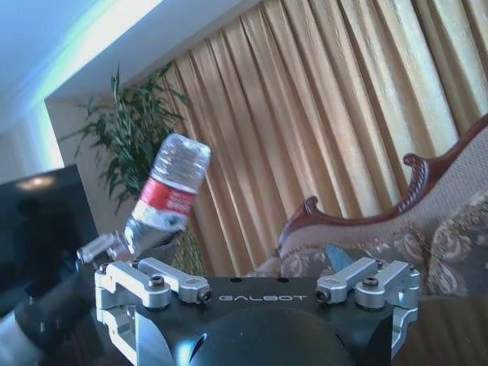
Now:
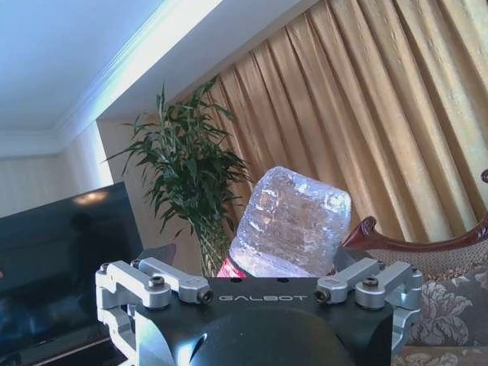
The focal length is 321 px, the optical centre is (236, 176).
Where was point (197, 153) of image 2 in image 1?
[152, 136]
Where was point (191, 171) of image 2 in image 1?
[146, 154]
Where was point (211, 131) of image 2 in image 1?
[166, 116]
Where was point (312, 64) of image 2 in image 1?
[265, 55]
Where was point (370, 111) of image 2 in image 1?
[315, 101]
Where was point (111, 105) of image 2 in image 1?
[61, 86]
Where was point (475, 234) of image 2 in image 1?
[397, 209]
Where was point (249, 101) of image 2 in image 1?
[204, 87]
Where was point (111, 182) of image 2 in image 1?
[62, 165]
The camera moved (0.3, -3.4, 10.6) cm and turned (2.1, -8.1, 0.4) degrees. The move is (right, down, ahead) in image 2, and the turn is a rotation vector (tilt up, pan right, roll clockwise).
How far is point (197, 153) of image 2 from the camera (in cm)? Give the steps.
In image 1: (152, 136)
Lens distortion: small
With the camera's turn undone = (152, 136) rotated by (-2.1, 8.1, -0.4) degrees = (199, 149)
Shift in y = 149 − 153 = -4 px, too small to triangulate
Depth ≈ 210.4 cm
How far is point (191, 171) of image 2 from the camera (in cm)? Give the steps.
In image 1: (146, 154)
Lens distortion: small
With the camera's turn undone = (146, 154) rotated by (-2.1, 8.1, -0.4) degrees = (193, 167)
Shift in y = 167 − 171 = -4 px, too small to triangulate
Depth ≈ 213.2 cm
